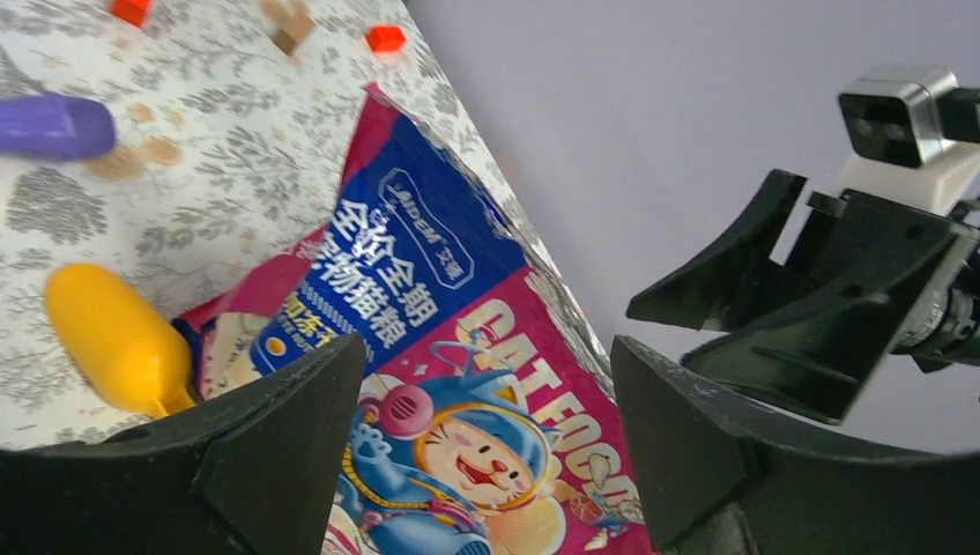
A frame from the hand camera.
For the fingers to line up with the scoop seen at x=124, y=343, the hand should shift 25 centimetres left.
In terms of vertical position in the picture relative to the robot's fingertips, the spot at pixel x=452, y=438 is further down.
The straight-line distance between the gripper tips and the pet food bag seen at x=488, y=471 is 18 centimetres.
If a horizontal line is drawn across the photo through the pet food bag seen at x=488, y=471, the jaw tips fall above it.
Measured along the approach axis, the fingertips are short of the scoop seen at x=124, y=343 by 10 centimetres.
